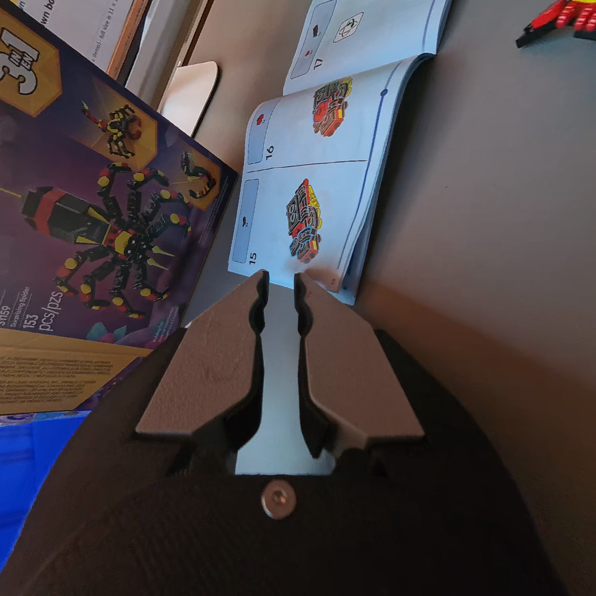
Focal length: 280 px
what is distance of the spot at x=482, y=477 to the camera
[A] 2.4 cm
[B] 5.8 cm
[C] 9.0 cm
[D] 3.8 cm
[B]
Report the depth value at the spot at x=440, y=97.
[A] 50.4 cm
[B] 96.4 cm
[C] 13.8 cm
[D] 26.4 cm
[C]
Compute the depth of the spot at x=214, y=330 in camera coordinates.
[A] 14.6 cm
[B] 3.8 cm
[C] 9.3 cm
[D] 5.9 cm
[C]
